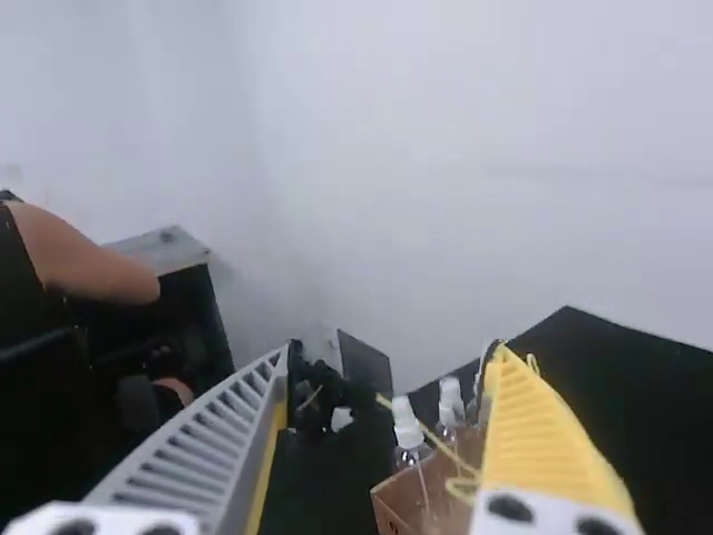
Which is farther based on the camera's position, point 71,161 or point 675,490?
point 71,161

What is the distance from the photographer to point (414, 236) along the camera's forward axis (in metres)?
1.150

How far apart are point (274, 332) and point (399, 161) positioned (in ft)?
3.461

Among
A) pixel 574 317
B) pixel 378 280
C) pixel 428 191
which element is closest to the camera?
pixel 574 317

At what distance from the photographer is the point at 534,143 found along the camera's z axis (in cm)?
81.6

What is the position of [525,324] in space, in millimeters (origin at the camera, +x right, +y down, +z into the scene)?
(348, 121, 969)

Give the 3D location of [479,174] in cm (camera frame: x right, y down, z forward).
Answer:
(25.1, -15.9, 92.9)

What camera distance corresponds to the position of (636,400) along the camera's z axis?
641mm

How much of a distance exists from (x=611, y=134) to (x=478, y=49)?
0.856 feet

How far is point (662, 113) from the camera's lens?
2.130 feet

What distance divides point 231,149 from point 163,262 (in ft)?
1.407

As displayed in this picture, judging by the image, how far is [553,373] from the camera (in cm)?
72.1

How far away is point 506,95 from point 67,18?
1.382 m

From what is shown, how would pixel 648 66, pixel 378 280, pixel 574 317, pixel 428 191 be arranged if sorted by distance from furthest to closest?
pixel 378 280
pixel 428 191
pixel 574 317
pixel 648 66

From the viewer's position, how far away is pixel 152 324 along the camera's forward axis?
1736 millimetres

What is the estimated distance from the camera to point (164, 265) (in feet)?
5.363

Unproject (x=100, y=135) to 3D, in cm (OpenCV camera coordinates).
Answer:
(-77.9, -40.6, 163.9)

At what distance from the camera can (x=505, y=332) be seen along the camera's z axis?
3.354 ft

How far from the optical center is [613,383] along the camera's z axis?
68.0 centimetres

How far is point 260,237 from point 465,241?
95.6cm

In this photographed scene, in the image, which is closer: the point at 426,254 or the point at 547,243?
the point at 547,243

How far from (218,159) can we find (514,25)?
1.141 m
